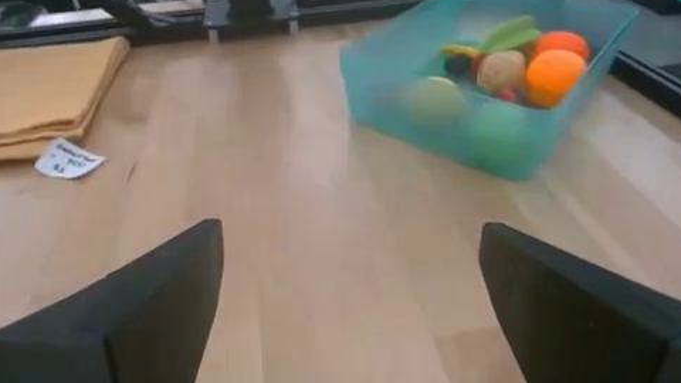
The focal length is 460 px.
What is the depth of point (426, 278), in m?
0.28
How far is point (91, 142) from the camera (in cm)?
42.8
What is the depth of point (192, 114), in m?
0.46
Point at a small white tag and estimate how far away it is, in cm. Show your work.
Location: (64, 163)
Opposite edges: (62, 178), (76, 146)
Apparent size = √((76 − 62)² + (178 − 146)²) = 35 px
Real size ≈ 3.1 cm
Distance = focal length × real size / apparent size = 460 × 3.1 / 35 = 40.7 cm
